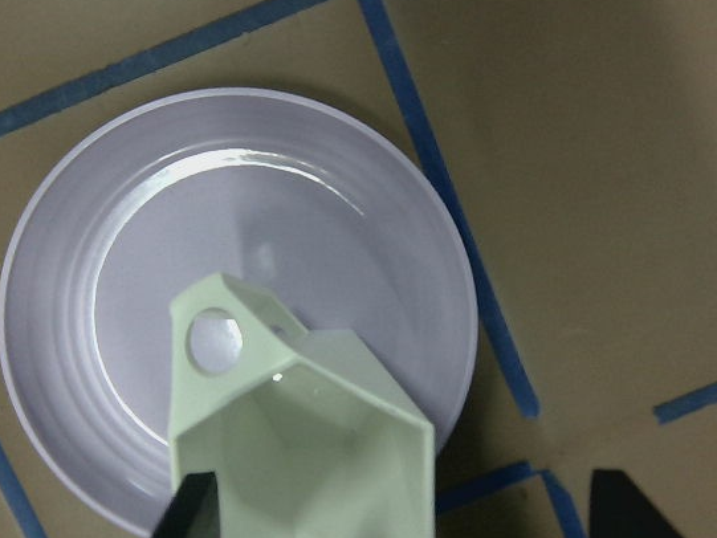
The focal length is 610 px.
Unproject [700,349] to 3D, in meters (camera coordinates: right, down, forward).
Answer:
(0.155, 0.036, 0.279)

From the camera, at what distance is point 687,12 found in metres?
0.26

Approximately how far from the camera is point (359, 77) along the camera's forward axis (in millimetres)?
258

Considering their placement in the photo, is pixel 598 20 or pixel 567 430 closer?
pixel 598 20

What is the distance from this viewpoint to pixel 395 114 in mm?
260

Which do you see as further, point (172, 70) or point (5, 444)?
point (5, 444)

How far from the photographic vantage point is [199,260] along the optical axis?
0.26 metres

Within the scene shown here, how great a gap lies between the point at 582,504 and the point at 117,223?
244 millimetres

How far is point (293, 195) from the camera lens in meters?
0.26

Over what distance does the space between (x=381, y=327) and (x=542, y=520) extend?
0.396ft

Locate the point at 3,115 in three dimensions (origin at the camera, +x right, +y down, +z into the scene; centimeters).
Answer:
(-14.9, -6.4, 25.6)

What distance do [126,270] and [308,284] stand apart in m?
0.08

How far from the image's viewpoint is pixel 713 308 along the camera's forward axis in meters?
0.28

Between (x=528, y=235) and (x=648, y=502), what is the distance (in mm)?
156

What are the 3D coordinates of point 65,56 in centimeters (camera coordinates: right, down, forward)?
(-12.2, -8.8, 25.4)

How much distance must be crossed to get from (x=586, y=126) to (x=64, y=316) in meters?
0.24

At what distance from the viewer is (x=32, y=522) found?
28.5 centimetres

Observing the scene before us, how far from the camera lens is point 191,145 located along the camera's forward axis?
9.90 inches

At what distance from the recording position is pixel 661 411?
0.28 metres

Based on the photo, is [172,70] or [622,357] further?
[622,357]

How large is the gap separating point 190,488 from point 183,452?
2.94 inches
